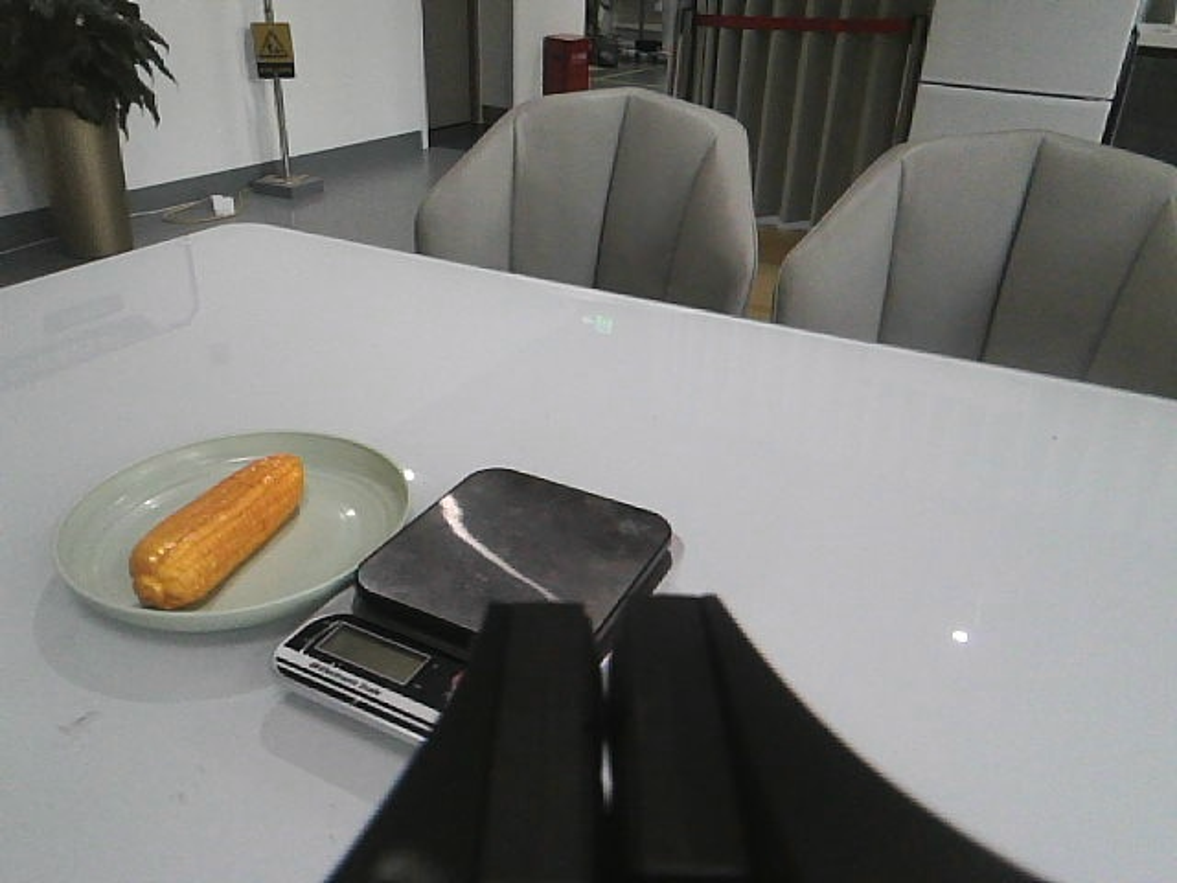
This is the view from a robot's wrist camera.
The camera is 32.8 cm above the table.
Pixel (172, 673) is 0.0 cm above the table.
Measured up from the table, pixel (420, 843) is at 26.7 cm.
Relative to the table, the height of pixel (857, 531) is 0.0 cm.
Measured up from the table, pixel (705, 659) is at 26.1 cm.
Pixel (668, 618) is 25.9 cm above the table.
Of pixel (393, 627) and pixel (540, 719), pixel (540, 719) is higher.
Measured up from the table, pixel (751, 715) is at 26.5 cm.
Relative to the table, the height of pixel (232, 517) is 4.2 cm.
